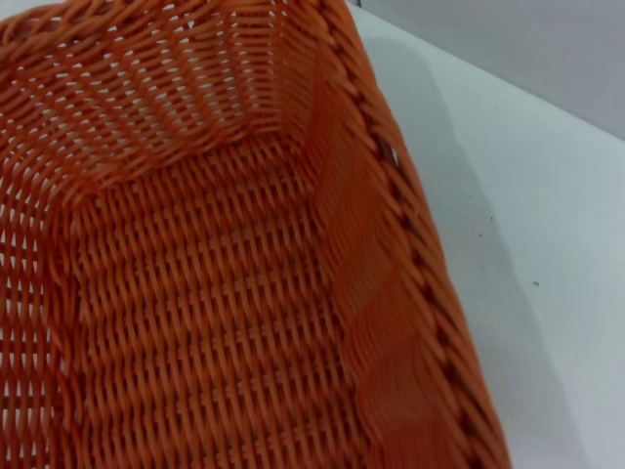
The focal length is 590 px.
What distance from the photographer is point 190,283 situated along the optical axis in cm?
31.2

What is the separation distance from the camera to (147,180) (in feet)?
1.12
